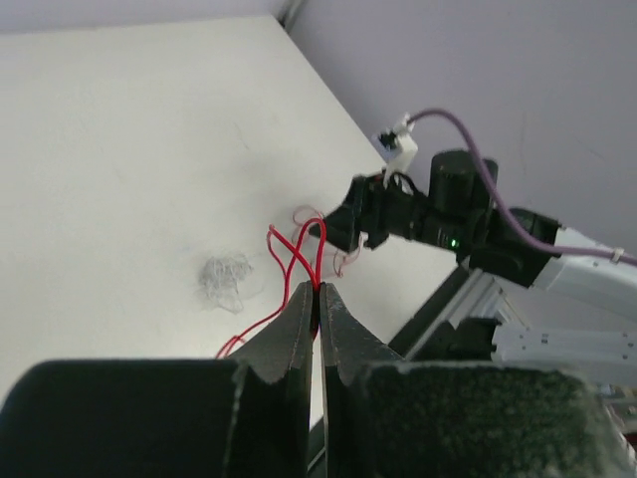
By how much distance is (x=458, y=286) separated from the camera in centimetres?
81.4

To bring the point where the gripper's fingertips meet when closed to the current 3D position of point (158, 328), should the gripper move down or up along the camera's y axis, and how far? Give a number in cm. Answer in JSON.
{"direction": "down", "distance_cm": 8.6}

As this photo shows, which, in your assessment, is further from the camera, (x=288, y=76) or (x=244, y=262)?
(x=288, y=76)

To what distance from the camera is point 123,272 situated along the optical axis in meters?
0.497

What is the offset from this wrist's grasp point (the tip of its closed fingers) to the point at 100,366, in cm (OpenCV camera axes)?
(-1.7, -0.6, -11.5)

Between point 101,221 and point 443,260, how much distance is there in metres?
0.628

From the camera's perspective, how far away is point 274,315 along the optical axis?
0.572 m

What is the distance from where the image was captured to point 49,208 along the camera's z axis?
48.6cm

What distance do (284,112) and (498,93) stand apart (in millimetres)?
400

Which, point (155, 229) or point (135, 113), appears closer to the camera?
point (155, 229)

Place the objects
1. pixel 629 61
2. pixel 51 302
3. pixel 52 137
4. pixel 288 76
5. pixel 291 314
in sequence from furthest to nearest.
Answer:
pixel 288 76 → pixel 629 61 → pixel 52 137 → pixel 51 302 → pixel 291 314

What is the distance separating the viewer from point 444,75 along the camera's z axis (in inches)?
29.71

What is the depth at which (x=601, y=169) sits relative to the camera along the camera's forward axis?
2.138ft

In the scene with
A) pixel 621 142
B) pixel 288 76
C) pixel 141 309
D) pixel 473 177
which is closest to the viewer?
pixel 473 177

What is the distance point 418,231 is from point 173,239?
1.088ft

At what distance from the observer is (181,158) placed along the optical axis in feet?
2.001

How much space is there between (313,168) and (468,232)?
389mm

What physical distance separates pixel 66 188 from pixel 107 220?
6.5 centimetres

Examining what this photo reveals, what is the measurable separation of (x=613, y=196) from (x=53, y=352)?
0.851 meters

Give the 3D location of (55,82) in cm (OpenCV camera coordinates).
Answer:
(-37.5, -23.5, 55.9)

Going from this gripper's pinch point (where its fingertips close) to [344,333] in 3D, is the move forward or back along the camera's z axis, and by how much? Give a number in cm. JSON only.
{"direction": "back", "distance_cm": 5.5}

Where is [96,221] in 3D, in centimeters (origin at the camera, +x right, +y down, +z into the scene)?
(-28.6, -3.1, 50.6)

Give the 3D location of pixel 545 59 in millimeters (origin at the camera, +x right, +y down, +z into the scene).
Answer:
(379, -307, 637)

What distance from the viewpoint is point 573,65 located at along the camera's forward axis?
2.018ft

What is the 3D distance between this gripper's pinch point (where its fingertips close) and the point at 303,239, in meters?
0.510

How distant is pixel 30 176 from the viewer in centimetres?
49.0

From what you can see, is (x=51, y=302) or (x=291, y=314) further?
(x=51, y=302)
